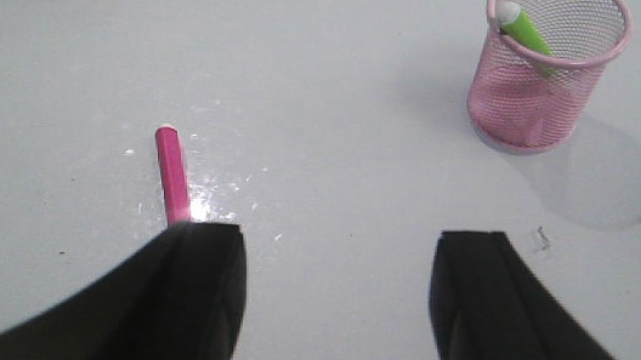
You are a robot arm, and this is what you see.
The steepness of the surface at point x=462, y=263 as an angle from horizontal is 35°.
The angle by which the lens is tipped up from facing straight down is 31°.
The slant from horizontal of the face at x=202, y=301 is 33°.
